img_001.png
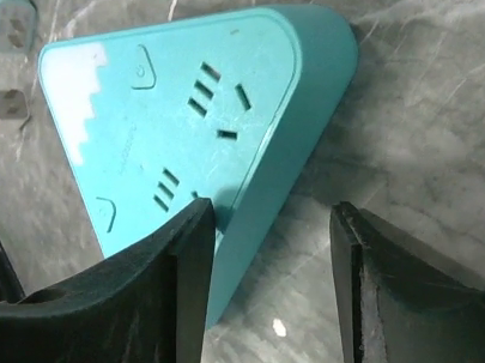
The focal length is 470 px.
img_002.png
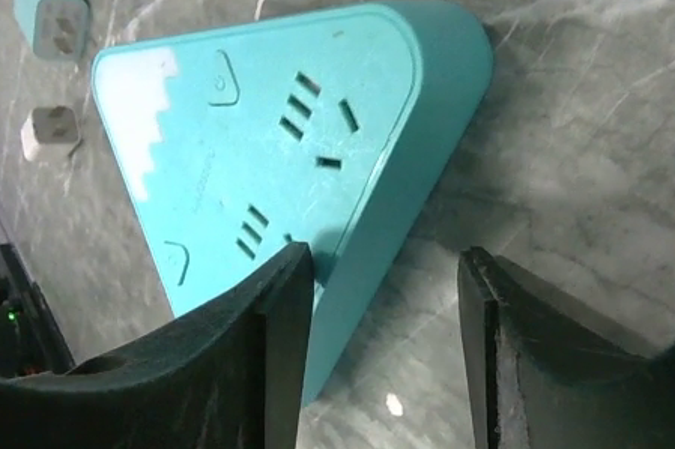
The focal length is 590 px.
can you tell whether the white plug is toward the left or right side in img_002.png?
Left.

